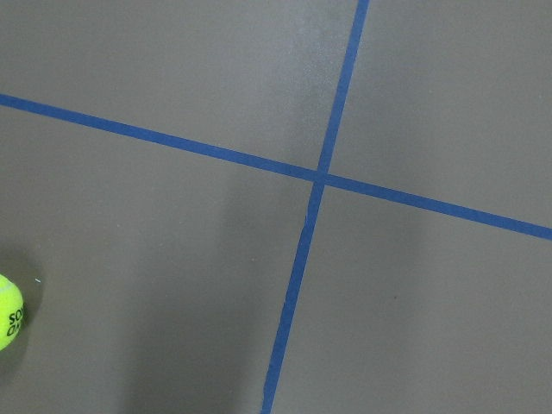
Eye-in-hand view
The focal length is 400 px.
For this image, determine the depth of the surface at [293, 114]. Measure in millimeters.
358 millimeters
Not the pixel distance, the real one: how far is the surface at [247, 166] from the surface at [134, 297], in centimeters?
14.5 centimeters
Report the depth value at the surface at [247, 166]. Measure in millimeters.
349 millimeters
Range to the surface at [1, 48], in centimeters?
36.4 centimeters
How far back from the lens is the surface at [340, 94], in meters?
0.362 meters
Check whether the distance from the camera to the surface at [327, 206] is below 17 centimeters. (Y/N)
N
